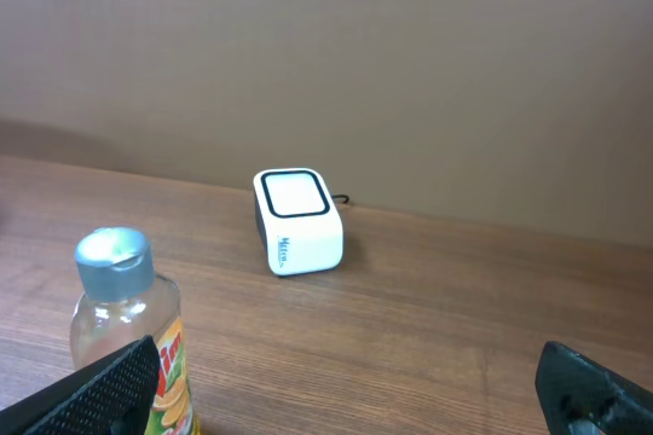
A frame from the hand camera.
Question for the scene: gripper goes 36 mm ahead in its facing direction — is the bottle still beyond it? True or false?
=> true
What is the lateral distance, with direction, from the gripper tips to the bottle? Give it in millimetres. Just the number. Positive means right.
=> -105
